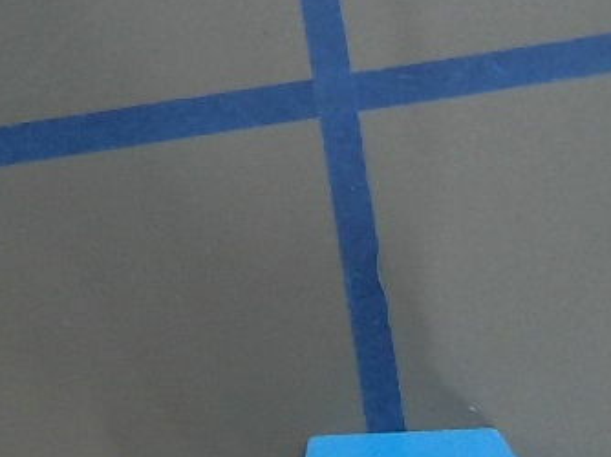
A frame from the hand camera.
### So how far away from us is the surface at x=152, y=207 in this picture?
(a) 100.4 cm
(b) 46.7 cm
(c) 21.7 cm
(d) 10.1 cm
c

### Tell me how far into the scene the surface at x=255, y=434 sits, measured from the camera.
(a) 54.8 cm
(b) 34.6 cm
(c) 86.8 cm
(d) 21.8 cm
d

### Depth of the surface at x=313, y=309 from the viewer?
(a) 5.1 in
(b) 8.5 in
b

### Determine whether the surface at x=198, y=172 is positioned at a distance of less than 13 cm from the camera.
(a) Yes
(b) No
b

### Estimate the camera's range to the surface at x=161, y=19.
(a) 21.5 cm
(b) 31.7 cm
a

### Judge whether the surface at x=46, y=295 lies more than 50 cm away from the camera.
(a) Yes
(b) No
b

